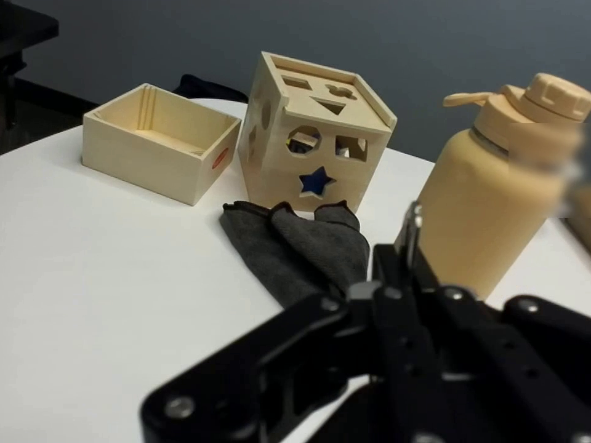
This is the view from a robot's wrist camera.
the dark grey cloth at pixel x=299, y=255 observed depth (meters) = 0.45
pixel x=34, y=117 observed depth (meters) = 1.94
pixel x=489, y=281 observed depth (meters) = 0.34
the upright beige bottle at pixel x=472, y=216 observed depth (meters) = 0.31
the wooden shape-sorting cube at pixel x=269, y=150 observed depth (meters) = 0.50
pixel x=76, y=231 observed depth (meters) = 0.42
measured distance pixel x=417, y=139 to pixel x=34, y=117 (meters) = 1.58
